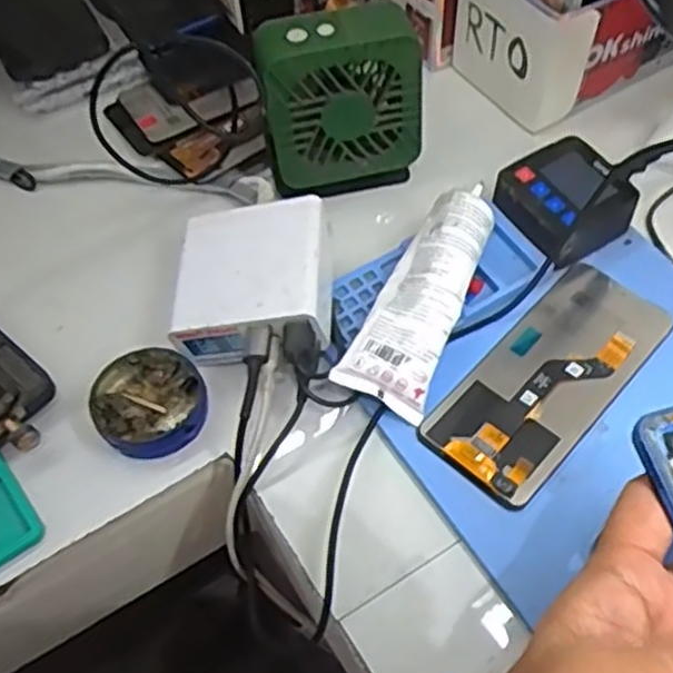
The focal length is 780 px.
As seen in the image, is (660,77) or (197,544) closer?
(197,544)

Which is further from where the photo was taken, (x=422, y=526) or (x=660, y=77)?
(x=660, y=77)

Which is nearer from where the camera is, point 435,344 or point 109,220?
point 435,344

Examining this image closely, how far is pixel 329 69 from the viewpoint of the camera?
0.46 m

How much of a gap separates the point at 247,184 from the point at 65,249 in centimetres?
12.4

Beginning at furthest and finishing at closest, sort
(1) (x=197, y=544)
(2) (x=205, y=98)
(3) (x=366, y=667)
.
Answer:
(2) (x=205, y=98)
(1) (x=197, y=544)
(3) (x=366, y=667)

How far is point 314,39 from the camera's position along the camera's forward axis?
46.1cm

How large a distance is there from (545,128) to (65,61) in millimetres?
338

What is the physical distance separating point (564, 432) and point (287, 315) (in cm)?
16.4

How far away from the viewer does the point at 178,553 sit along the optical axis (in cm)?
48.8

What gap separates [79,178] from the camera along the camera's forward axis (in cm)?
54.4

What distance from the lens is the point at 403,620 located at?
0.38 m

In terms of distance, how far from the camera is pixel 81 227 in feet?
1.72

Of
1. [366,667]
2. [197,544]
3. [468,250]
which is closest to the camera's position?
[366,667]

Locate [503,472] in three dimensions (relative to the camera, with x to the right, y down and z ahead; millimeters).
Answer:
(89, 73, 403)

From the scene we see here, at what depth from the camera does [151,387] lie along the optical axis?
17.74 inches

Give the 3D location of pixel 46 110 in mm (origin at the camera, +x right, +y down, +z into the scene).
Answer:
(-204, -158, 579)

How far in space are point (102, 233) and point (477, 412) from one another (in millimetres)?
271

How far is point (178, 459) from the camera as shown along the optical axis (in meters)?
0.43

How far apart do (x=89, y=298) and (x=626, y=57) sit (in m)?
0.40

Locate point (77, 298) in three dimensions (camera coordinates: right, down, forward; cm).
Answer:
(-15.9, -2.1, 49.3)

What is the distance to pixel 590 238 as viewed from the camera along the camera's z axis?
480 mm

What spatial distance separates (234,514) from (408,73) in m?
0.28
